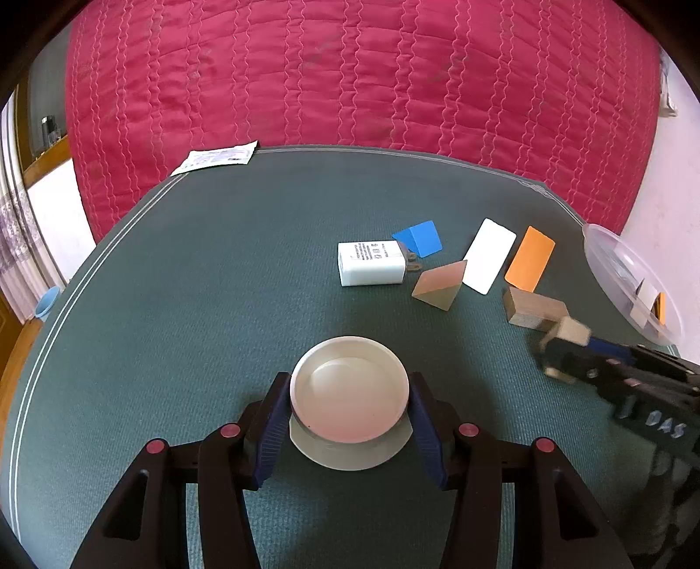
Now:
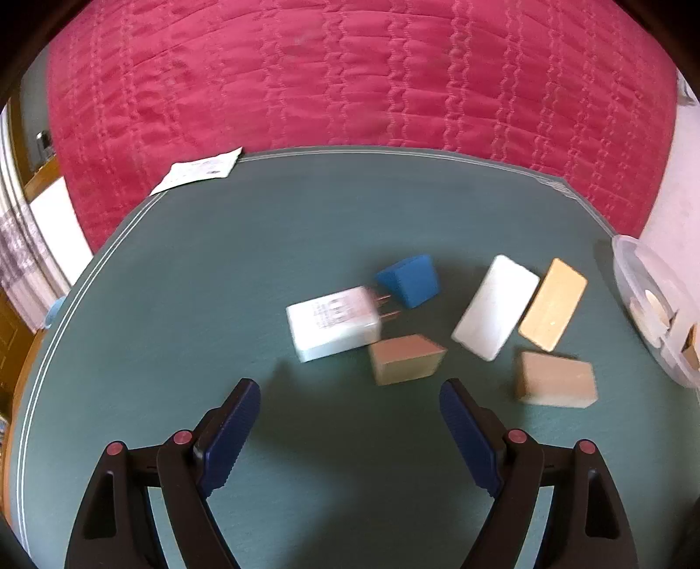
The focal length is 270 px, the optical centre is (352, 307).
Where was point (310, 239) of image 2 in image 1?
[336, 211]
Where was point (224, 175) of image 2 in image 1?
[245, 162]
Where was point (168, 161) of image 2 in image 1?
[185, 149]
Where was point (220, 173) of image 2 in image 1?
[240, 160]
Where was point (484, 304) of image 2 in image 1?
[477, 253]
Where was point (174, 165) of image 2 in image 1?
[191, 153]
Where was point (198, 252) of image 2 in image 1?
[236, 217]
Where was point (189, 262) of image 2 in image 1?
[228, 224]
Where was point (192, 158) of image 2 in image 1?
[209, 148]
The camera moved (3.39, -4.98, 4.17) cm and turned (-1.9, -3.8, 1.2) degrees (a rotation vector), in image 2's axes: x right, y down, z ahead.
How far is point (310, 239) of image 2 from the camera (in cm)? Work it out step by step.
Same point in image 1: (336, 211)
Lens distortion: small
Without the rotation = (336, 211) rotated by (1.9, 3.8, -1.2) degrees = (352, 201)
Shift in x = 352 - 310 = 42 px
Pixels from centre = 352 - 352 = 0 px
Depth = (focal length * move right - pixels from centre * move ahead) / shift = (270 * 3.39 - 0 * 4.17) / 42 = (915.3 - 0) / 42 = 915.3 / 42 = 21.8 cm
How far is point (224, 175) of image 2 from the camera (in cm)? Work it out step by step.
Same point in image 1: (245, 162)
Lens distortion: too large to triangulate
Estimated depth ≈ 32.8 cm
